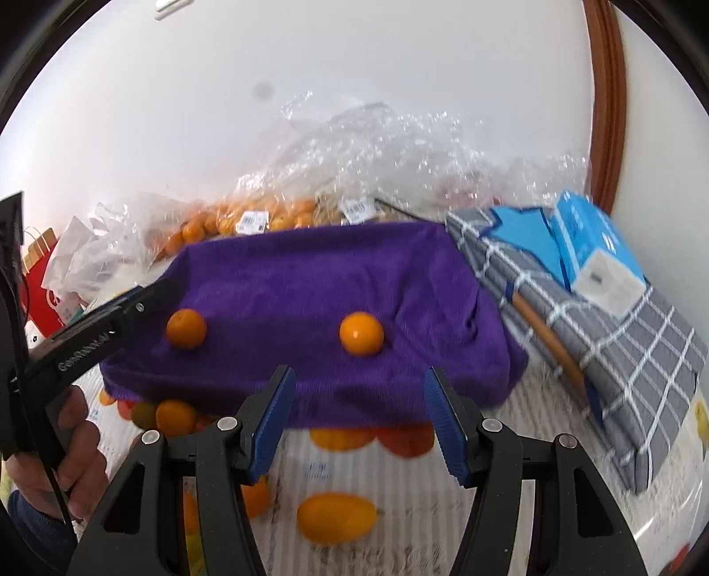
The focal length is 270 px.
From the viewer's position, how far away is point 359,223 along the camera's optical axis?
12.08 inches

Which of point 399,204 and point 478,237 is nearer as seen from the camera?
point 478,237

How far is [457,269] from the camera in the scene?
23.2 cm

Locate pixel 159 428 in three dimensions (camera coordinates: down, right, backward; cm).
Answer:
(9.2, -14.6, -14.4)

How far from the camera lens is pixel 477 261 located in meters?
0.255

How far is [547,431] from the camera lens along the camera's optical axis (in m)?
0.144

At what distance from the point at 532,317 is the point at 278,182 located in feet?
1.273

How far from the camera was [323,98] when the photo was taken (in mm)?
343

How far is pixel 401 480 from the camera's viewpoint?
0.139 metres

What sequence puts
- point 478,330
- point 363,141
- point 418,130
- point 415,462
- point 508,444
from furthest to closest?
point 363,141
point 418,130
point 478,330
point 415,462
point 508,444

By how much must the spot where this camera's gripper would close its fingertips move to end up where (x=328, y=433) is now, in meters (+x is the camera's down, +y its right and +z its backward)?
(0.050, -0.022, -0.037)

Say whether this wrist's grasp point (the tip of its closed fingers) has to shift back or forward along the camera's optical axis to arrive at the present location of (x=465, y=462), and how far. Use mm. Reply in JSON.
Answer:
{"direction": "back", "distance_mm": 67}

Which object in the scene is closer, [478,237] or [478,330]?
[478,330]

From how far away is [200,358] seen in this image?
0.211 m

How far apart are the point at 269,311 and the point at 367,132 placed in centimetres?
30.7

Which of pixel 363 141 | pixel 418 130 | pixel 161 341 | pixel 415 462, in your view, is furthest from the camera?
pixel 363 141

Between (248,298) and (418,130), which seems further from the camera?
(418,130)

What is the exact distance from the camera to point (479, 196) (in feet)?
1.117

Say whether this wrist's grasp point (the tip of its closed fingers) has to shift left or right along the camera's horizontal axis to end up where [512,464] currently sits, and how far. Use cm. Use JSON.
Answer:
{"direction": "right", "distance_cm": 3.9}

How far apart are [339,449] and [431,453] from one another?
0.059 meters

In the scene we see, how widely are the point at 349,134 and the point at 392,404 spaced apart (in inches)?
15.15

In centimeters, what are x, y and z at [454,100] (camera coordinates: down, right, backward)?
(-32.8, 15.5, -33.5)

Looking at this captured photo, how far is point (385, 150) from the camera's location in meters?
0.364

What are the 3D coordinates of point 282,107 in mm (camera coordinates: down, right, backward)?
(-317, -125, -349)

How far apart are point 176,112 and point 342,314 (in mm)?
492

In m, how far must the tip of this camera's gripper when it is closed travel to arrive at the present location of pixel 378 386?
0.025

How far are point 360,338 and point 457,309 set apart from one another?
0.268 ft
